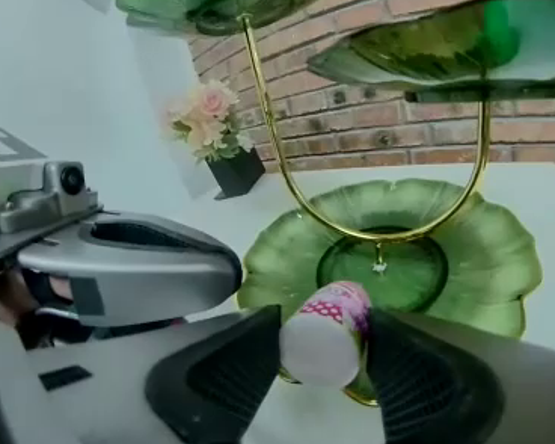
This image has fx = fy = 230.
the bottom dish at pixel <477, 254> range from camera: 14.5 centimetres
direct distance the point at <163, 40>–the bottom dish at pixel <477, 254>: 97.7 centimetres
the point at <267, 185> distance from lens: 53.9 centimetres
camera-to-point at <471, 166> distance: 29.5 centimetres
dist the point at <471, 166> to the point at <353, 145>: 30.2 centimetres
